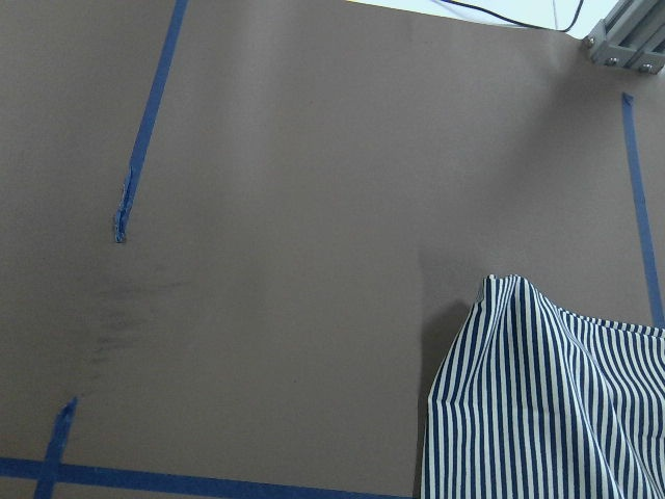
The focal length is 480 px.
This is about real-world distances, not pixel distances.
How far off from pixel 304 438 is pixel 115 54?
1.076 feet

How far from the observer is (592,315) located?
357 millimetres

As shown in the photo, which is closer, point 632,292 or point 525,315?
point 525,315

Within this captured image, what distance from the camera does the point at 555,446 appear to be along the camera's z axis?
31.4cm

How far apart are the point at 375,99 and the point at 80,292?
10.50 inches

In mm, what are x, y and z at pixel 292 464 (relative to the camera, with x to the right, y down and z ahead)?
(-25, 130, 296)

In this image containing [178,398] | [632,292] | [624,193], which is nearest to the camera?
[178,398]

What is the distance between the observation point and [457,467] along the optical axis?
30.5cm

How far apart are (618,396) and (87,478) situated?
0.346 meters

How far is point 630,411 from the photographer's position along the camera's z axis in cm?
33.1

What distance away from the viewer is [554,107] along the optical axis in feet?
1.379

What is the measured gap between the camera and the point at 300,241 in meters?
0.349

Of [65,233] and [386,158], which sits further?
[386,158]

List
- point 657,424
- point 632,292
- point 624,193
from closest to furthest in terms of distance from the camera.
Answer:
point 657,424 < point 632,292 < point 624,193

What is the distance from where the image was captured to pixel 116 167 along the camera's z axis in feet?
1.156

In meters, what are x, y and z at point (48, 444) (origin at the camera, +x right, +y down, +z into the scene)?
(-0.169, 0.114, 0.285)

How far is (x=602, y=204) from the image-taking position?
0.390 m

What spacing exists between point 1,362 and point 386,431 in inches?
9.60

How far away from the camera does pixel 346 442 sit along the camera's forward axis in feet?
0.997

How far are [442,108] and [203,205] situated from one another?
21.2 centimetres

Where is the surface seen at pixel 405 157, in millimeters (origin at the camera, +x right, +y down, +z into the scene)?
(58, -75, 385)

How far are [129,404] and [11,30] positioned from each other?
12.38 inches

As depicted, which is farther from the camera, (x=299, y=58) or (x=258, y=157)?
(x=299, y=58)
